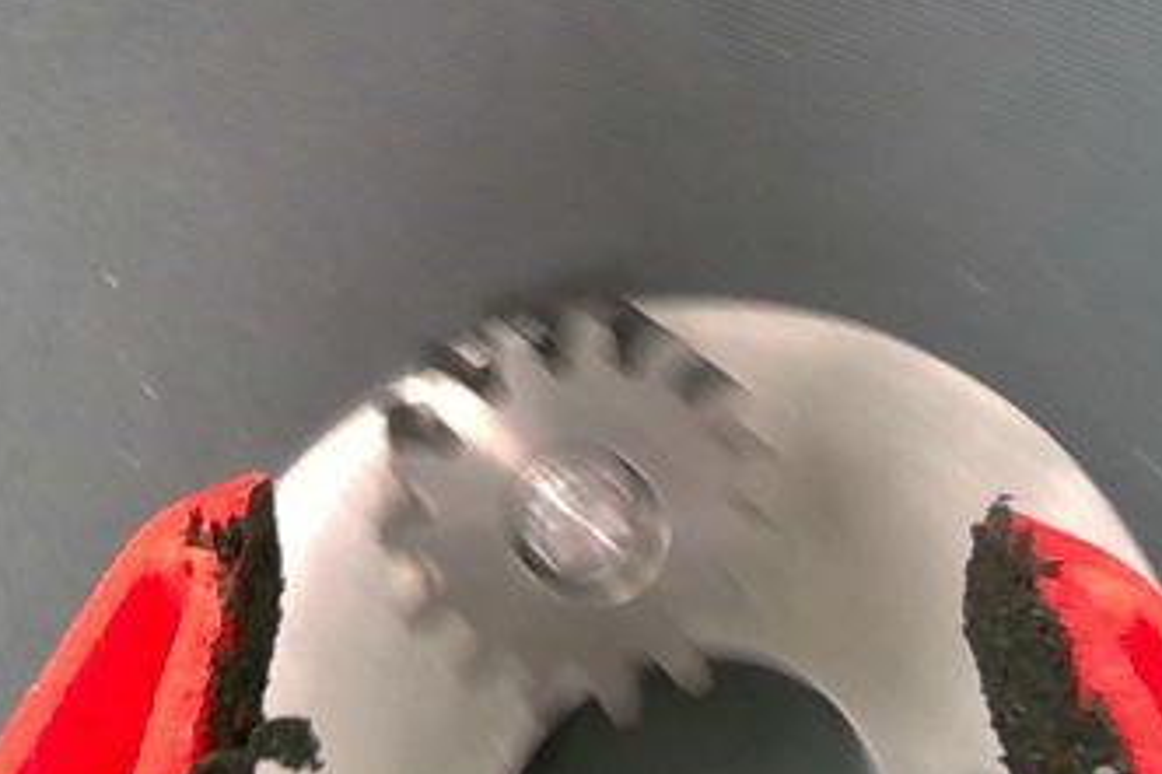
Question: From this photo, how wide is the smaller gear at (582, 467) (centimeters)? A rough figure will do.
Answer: It's about 5 centimeters across.

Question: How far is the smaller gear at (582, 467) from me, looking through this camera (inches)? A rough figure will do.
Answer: Its depth is about 6 inches.

